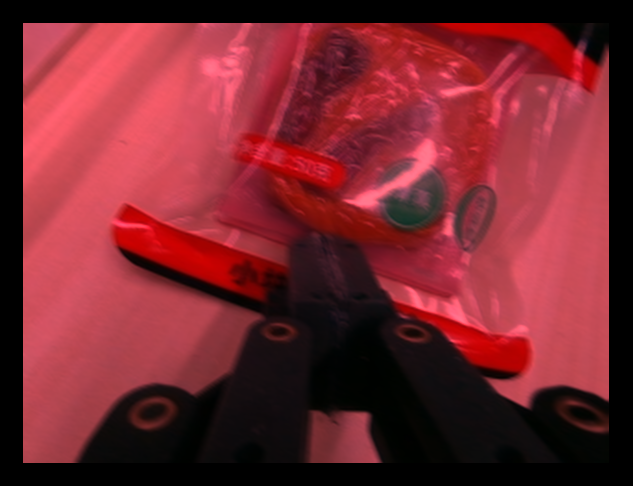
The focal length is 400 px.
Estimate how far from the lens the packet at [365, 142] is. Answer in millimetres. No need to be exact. Approx. 90 millimetres.
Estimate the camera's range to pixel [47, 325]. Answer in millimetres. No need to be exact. Approx. 98 millimetres.
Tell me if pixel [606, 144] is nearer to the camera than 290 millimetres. Yes.
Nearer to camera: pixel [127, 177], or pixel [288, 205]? Pixel [288, 205].
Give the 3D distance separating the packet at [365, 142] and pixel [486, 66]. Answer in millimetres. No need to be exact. Approx. 34 millimetres.
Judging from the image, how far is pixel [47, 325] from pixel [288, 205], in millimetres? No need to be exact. Approx. 70 millimetres.
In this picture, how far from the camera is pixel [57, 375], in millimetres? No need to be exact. Approx. 95 millimetres.
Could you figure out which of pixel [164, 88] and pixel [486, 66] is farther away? Pixel [164, 88].
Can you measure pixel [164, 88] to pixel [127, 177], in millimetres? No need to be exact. Approx. 34 millimetres.
